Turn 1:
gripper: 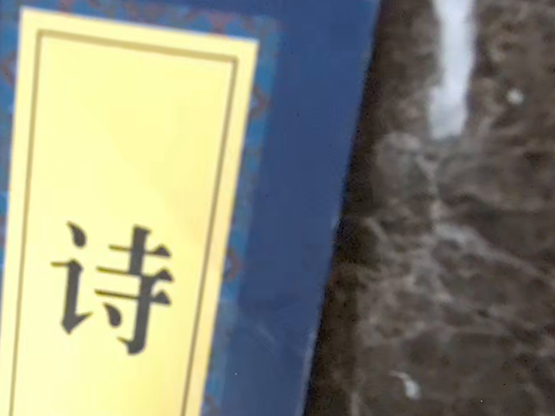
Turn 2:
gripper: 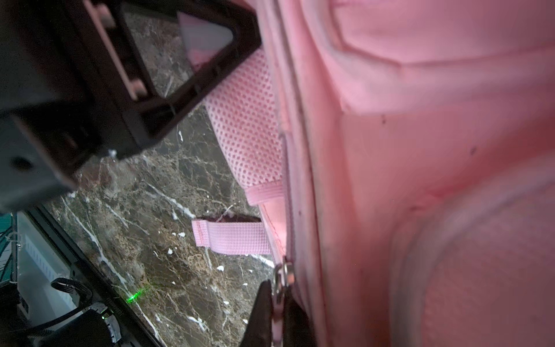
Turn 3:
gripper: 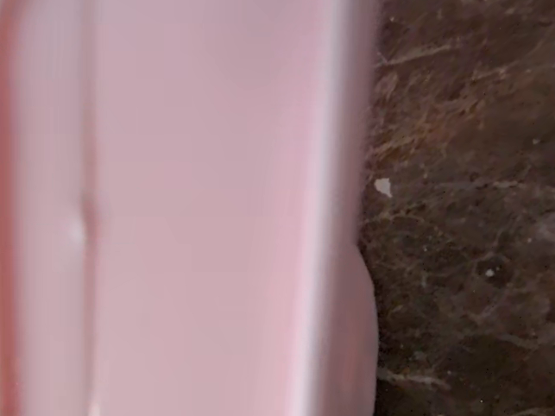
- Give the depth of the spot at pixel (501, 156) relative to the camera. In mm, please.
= 220
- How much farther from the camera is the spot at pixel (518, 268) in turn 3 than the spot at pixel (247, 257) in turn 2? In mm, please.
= 27
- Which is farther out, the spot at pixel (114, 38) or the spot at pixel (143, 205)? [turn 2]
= spot at pixel (143, 205)
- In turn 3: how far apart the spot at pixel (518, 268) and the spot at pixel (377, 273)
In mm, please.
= 44
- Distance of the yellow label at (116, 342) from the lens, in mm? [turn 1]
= 78
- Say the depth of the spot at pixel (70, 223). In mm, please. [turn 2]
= 300
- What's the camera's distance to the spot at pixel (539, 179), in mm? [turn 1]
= 89
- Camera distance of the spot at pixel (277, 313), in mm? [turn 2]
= 69
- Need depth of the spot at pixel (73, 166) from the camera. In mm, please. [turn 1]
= 76
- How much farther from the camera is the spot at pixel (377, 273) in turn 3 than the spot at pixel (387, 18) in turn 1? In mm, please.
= 135
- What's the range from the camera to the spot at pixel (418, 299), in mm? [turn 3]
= 219
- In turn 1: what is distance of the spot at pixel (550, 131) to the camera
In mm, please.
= 89
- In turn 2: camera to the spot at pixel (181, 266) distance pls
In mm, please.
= 217
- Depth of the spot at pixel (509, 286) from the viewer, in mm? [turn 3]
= 207
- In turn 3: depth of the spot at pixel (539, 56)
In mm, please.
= 224
